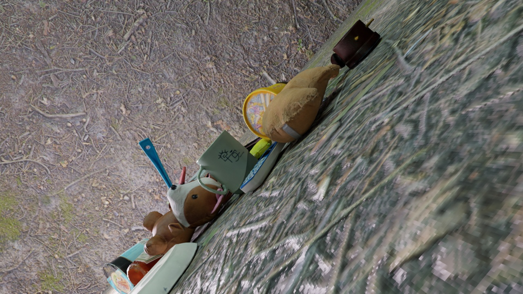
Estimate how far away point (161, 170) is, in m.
0.841
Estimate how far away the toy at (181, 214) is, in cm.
78.1
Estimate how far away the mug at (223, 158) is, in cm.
71.7
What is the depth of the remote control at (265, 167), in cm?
66.0
